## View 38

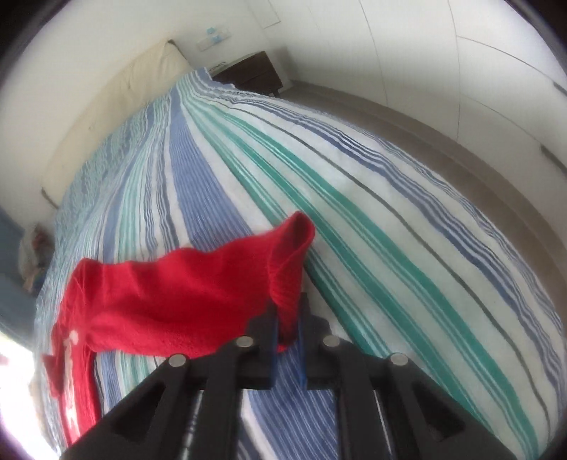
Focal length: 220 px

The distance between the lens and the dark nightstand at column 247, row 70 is 1043 millimeters.
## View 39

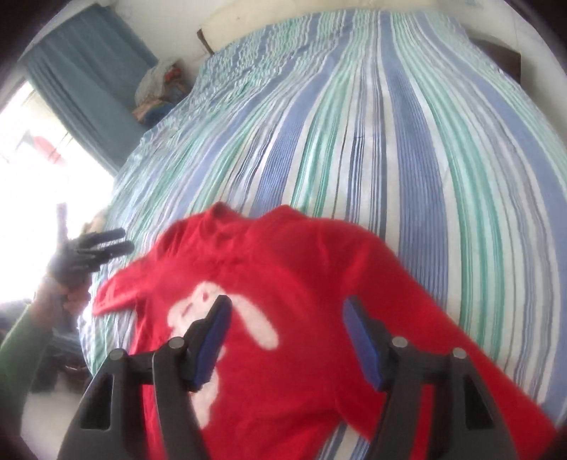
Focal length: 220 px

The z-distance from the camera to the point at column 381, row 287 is 169 millimeters.
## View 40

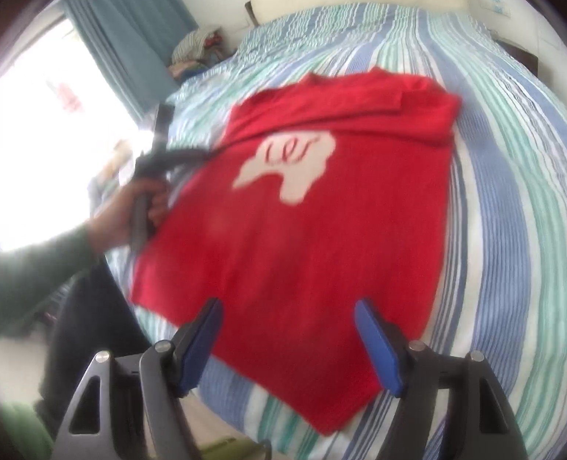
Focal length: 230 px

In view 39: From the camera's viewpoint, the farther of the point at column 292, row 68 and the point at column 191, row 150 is the point at column 292, row 68.
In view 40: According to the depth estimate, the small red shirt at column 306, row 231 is 191 millimeters from the camera.
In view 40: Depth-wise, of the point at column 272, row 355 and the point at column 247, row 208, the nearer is the point at column 272, row 355.
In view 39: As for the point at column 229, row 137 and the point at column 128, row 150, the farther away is the point at column 128, row 150.
